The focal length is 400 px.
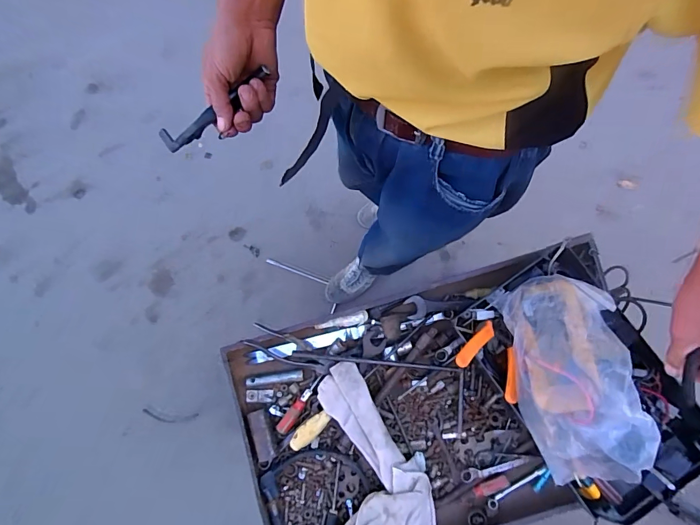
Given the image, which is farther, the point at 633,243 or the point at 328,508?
the point at 633,243

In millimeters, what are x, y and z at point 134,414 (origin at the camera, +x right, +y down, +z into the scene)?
(-677, 478, 1270)

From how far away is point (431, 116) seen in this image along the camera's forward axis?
1.247 feet

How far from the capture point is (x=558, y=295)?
567 mm

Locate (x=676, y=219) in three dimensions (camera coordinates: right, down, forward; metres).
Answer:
(1.072, -0.141, 1.329)

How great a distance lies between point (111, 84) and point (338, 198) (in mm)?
955

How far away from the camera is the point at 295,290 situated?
1337mm

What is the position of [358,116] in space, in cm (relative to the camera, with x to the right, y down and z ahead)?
(1.0, -17.6, 48.9)

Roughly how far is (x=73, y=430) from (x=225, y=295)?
1.988ft

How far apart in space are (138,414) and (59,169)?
892mm

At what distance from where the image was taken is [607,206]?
1.404m

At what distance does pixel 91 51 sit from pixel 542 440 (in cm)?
183.9

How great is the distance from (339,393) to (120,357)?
3.127 feet

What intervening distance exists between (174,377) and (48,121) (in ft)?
3.386

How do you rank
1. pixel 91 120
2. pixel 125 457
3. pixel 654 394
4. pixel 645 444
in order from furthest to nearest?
1. pixel 91 120
2. pixel 125 457
3. pixel 654 394
4. pixel 645 444

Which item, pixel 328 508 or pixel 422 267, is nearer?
pixel 328 508

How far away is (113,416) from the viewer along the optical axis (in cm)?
125.0

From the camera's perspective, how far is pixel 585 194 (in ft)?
4.621

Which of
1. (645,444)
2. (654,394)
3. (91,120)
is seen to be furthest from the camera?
(91,120)

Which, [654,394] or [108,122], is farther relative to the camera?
[108,122]

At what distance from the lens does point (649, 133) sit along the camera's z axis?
55.48 inches

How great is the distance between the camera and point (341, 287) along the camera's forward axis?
131.6 centimetres

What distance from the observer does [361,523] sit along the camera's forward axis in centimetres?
61.7
